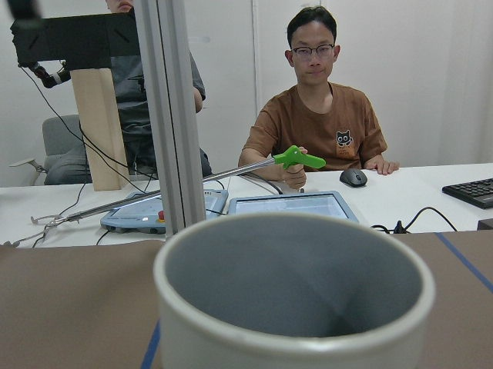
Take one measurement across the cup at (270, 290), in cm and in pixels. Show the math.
True span ≈ 8.1 cm
Edges: (158, 290), (434, 290)
Span in pixels = 434 − 158 = 276 px
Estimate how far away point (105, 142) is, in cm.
116.8
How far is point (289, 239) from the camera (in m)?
0.15
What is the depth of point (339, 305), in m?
0.15
